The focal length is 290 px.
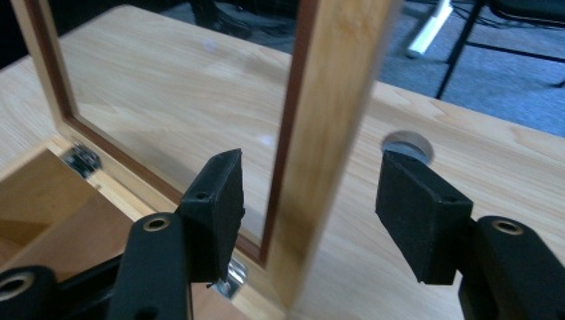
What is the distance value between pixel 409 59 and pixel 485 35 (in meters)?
0.418

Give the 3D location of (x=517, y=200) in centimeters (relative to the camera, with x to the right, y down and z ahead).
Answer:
(20.1, 3.5, 24.5)

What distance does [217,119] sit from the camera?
331mm

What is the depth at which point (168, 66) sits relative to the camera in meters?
0.402

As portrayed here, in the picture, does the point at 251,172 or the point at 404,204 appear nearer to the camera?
the point at 404,204

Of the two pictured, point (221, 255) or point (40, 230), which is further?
point (40, 230)

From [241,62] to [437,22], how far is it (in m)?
1.437

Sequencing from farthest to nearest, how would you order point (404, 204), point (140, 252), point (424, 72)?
point (424, 72)
point (404, 204)
point (140, 252)

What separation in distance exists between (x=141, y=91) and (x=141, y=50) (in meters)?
0.102

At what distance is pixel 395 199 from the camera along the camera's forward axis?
0.291ft

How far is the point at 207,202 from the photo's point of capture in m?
0.072

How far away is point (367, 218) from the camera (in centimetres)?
24.6

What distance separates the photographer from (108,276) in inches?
2.58

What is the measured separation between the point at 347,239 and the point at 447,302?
8.0cm

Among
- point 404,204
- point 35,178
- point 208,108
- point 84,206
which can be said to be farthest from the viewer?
point 208,108

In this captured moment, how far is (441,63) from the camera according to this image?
129.6 cm

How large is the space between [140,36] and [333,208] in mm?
414

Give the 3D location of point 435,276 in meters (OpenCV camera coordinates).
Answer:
(0.040, 0.030, 0.074)

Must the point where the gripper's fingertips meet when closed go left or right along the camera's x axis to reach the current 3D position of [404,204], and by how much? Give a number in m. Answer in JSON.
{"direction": "right", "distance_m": 0.027}

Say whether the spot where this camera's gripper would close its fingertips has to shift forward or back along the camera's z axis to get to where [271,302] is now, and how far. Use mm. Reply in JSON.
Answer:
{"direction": "forward", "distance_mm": 33}

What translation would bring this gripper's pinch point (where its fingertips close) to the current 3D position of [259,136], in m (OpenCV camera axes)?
(-0.033, -0.031, 0.198)

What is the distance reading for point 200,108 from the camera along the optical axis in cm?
34.4

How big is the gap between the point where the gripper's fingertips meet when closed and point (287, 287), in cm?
6.6

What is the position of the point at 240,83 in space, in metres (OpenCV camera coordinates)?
(-0.053, -0.097, 0.368)

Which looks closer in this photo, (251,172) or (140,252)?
(140,252)

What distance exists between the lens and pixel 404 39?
1.435m

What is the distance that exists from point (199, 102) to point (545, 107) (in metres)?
1.337
